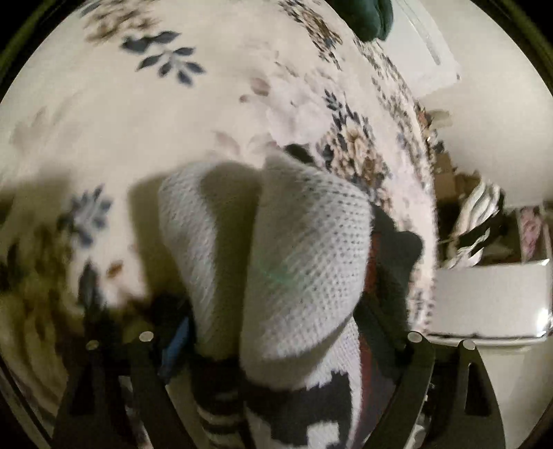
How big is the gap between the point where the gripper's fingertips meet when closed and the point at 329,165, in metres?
0.15

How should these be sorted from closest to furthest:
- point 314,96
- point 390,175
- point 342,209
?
point 342,209
point 314,96
point 390,175

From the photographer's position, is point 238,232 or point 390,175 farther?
point 390,175

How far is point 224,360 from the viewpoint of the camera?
92 mm

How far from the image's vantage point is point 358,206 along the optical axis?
0.08 meters

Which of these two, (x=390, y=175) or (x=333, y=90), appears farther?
(x=390, y=175)

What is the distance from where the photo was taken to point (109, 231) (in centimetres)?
8.6

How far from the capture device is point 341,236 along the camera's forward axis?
3.00 inches

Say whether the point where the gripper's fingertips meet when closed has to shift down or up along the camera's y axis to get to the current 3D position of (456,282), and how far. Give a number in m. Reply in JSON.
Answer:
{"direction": "down", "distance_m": 0.483}

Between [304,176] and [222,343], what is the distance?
8.4cm

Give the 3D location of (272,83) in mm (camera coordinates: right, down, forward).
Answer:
(-6, -157, 176)

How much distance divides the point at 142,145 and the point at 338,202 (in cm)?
11.4

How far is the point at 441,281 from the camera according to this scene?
1851 millimetres

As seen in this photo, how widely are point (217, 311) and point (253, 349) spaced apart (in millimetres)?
24

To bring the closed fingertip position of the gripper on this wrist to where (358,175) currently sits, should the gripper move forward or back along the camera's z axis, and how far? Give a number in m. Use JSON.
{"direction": "forward", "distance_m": 0.139}

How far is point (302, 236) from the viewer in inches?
2.98

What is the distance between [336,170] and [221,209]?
0.586 feet

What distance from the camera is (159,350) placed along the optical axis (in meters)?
0.07

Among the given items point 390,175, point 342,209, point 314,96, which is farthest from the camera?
point 390,175

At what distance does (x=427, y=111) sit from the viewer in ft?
3.71

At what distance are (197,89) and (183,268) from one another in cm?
13.0

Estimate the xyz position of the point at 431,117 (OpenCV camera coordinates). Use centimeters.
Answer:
(118.9, -92.1, 113.2)

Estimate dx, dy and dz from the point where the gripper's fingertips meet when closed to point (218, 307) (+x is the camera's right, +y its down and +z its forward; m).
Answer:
(-0.027, -0.002, -0.041)

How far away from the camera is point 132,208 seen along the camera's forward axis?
96mm

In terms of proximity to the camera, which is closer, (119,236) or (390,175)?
(119,236)

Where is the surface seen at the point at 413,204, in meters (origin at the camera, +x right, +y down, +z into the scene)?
(0.330, -0.078, 0.441)

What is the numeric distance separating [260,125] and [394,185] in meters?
0.32
